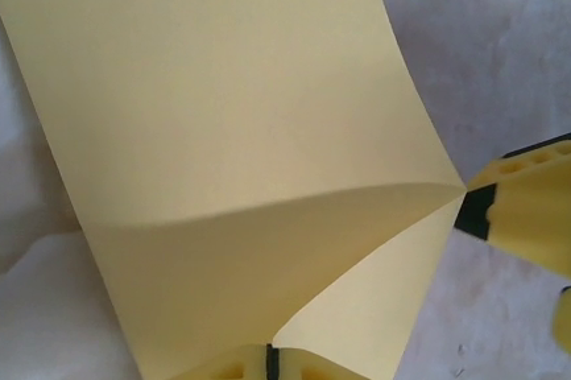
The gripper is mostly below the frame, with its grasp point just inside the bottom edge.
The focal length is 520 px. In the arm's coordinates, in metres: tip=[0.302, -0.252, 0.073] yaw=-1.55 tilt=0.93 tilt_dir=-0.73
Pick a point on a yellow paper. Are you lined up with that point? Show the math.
Yellow paper: at (249, 155)
Spot straight below the gripper: (144, 348)
Offset right in the picture ≈ 0.015 m
Offset up in the picture ≈ 0.048 m
Picture right, in the arm's axes = (cos(yaw), sin(yaw)) = (cos(-1.55), sin(-1.55)) = (0.021, -1.000)
Picture up, in the arm's axes = (-sin(yaw), cos(yaw)) = (1.000, 0.021)
Move = offset right × picture right + offset up × picture up = 0.015 × (0.021, -1.000) + 0.048 × (1.000, 0.021) = (0.048, -0.014) m
Goal = tip + move = (0.302, -0.252) + (0.048, -0.014) = (0.350, -0.266) m
Length of the move = √(0.048² + (-0.014)²) = 0.050 m
Lined up (within 0.02 m)? 0.050 ≥ 0.02, so no
